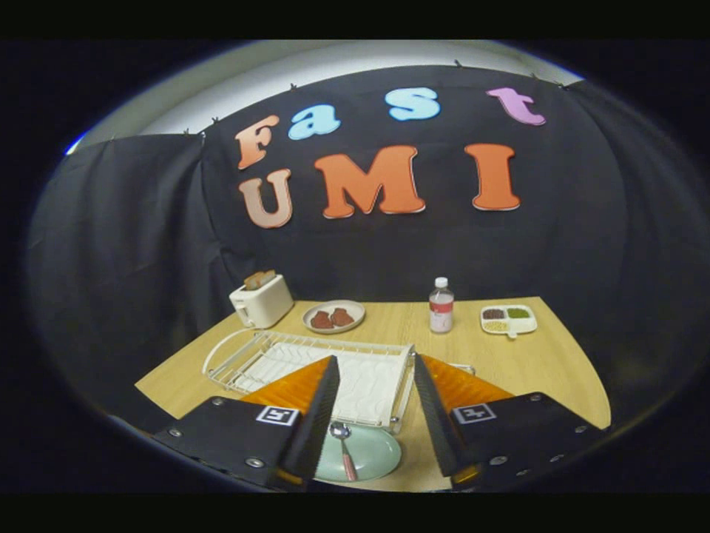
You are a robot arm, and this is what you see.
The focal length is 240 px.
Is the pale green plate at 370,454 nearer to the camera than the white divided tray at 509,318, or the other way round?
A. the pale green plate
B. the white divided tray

A

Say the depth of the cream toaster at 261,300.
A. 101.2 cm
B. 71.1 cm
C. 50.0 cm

B

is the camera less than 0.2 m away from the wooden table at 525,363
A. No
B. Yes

A

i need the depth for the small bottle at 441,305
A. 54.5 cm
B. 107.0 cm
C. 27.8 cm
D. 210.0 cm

A

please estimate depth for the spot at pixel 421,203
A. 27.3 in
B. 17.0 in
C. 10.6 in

A

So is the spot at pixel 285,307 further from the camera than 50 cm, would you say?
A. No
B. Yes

B

